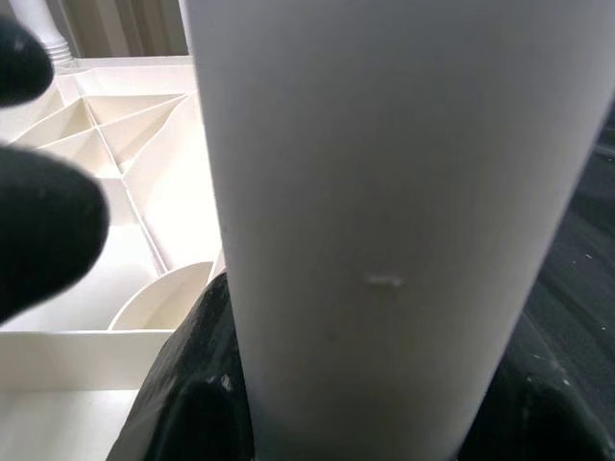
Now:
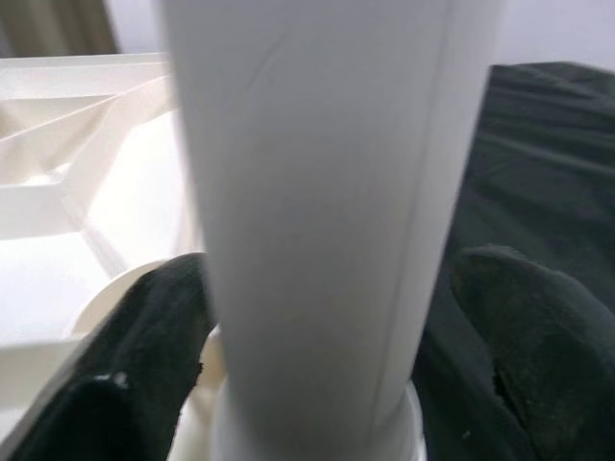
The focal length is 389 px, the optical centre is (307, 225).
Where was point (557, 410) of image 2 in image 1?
out of view
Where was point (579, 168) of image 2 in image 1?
out of view
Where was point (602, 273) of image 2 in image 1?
out of view
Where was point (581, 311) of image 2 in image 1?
out of view
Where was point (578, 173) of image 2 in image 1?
out of view
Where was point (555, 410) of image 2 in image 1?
out of view
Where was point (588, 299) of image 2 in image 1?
out of view
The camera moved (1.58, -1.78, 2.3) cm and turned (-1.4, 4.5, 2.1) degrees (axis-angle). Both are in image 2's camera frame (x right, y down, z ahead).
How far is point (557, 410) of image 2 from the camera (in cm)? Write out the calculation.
In image 1: out of view, so can't triangulate
Depth by eye ~ 6.2 cm
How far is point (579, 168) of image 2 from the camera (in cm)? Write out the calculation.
In image 1: out of view, so can't triangulate
Depth by eye ~ 27.1 cm
